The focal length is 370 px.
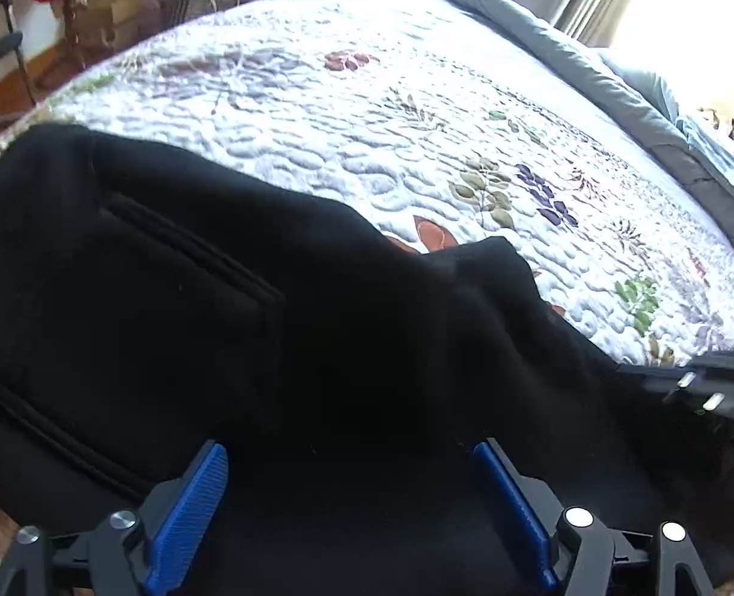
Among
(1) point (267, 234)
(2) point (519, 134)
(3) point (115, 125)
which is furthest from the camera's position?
(2) point (519, 134)

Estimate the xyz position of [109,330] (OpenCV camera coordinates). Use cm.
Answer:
(-9.4, 0.9, 11.1)

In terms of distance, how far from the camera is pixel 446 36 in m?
0.680

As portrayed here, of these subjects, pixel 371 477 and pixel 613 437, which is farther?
pixel 613 437

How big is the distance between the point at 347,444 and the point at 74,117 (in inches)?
13.52

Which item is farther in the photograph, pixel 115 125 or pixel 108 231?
pixel 115 125

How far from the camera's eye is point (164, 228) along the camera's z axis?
0.419 ft

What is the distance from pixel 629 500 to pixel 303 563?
18.9 centimetres

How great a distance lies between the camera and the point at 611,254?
0.312 metres

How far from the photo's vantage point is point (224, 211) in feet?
0.448

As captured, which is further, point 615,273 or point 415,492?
point 615,273

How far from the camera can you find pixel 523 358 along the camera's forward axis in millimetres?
172

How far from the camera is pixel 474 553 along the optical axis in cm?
11.5

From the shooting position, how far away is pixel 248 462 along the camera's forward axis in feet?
0.386

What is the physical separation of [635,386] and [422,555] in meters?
0.161

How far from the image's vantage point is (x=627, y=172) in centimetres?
53.3

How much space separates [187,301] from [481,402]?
0.128 meters

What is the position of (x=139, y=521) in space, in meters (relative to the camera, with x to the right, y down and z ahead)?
(-0.050, 0.048, 0.059)

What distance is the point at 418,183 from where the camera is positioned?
0.259m

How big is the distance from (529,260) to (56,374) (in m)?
0.280

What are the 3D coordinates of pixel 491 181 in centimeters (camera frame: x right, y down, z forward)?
(10.6, -10.1, 29.2)

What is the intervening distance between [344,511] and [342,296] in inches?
3.17

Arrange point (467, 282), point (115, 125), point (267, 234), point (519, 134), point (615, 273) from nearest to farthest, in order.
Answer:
point (267, 234)
point (467, 282)
point (115, 125)
point (615, 273)
point (519, 134)
